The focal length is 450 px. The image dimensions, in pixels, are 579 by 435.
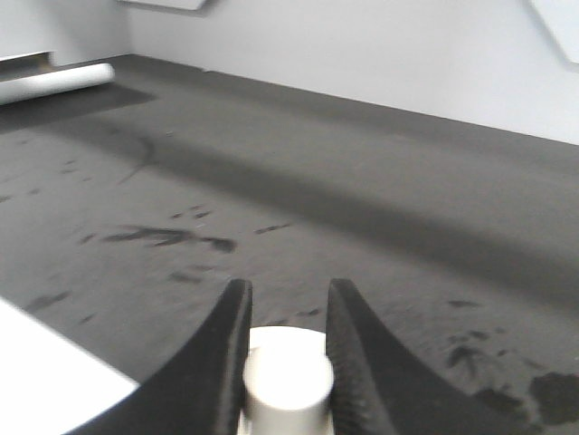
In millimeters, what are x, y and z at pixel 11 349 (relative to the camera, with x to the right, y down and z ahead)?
(-179, 92, 288)

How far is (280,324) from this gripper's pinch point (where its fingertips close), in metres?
0.23

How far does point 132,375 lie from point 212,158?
0.36 metres

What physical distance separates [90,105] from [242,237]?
492mm

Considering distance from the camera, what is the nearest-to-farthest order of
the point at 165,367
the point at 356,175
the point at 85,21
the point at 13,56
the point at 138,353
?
the point at 165,367, the point at 138,353, the point at 356,175, the point at 13,56, the point at 85,21

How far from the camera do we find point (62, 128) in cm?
67.7

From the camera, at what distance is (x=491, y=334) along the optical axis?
1.144 ft

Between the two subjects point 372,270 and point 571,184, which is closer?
point 372,270

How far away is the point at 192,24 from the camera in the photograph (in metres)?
1.03

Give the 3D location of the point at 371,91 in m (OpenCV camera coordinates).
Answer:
(0.160, -0.222, 0.877)

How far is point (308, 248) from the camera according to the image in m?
0.44

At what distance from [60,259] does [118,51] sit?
89.2 cm

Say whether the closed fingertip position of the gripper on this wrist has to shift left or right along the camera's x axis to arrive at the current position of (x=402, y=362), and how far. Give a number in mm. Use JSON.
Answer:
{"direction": "right", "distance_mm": 21}

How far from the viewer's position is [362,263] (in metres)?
0.42

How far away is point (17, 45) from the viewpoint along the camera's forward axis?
92.3cm

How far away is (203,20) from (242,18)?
4.40 inches

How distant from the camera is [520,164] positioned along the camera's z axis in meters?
0.65

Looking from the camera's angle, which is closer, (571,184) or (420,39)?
(571,184)

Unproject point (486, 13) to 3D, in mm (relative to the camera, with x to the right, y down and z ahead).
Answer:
(314, -307, 719)

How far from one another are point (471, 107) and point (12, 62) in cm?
88.9

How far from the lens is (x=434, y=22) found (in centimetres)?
76.3

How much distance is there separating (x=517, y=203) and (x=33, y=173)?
0.59 metres

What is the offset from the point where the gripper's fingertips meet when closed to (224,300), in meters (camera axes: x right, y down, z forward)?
(-0.018, -0.003, 0.005)

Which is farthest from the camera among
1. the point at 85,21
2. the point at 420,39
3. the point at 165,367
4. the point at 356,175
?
the point at 85,21

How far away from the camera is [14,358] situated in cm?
28.3

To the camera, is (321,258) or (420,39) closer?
(321,258)

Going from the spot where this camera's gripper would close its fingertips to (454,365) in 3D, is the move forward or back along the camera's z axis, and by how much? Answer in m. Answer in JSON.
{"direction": "forward", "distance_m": 0.199}
